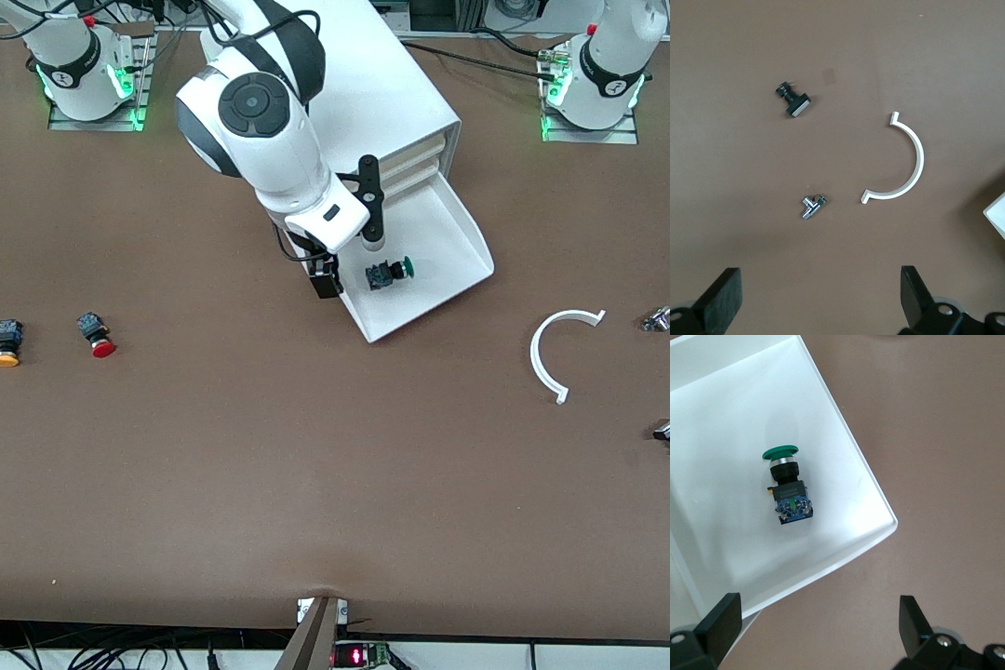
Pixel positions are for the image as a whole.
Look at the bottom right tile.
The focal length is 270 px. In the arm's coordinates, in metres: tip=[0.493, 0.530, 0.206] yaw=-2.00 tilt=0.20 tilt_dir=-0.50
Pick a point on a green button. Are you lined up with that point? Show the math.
Green button: at (786, 485)
Spot straight below the gripper: (827, 572)
Error right in the image ≈ -0.043 m
Error up in the image ≈ 0.089 m
Image right, in the arm's axes = (cos(yaw), sin(yaw)) = (cos(-2.00), sin(-2.00)) = (-0.416, -0.909)
Image up, in the arm's axes = (-sin(yaw), cos(yaw)) = (0.909, -0.416)
Move = error right · image right + error up · image up = -0.043 · (-0.416, -0.909) + 0.089 · (0.909, -0.416) = (0.099, 0.002) m
Target = tip + move = (0.493, 0.530) + (0.099, 0.002) = (0.592, 0.532) m
Length of the move = √(0.099² + 0.002²) = 0.099 m
Lined up (within 0.02 m)? 0.099 ≥ 0.02, so no
